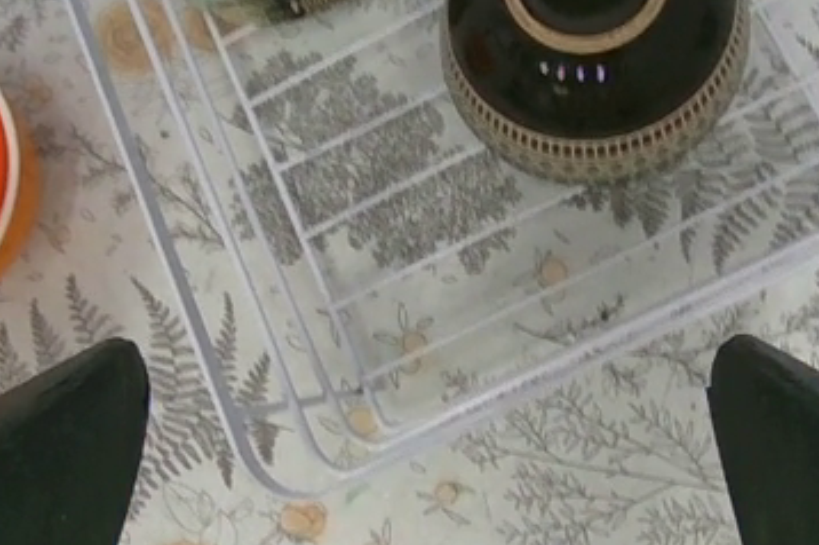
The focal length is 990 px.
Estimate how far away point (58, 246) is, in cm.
42.7
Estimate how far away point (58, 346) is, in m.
0.419
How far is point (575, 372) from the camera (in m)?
0.371
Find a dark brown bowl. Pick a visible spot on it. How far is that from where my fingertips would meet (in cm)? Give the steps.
Where the fingertips would meet: at (427, 360), depth ~ 14.9 cm
Dark brown bowl: at (595, 10), depth ~ 30.8 cm
Ahead = object depth - fingertip depth = 30.8 - 14.9 = 15.9 cm
Right of the fingertips ~ 5.2 cm
Down from the fingertips ~ -8.9 cm
Straight-line distance = sqrt(ahead**2 + right**2 + down**2) = sqrt(15.9**2 + 5.2**2 + (-8.9)**2) = 18.9 cm
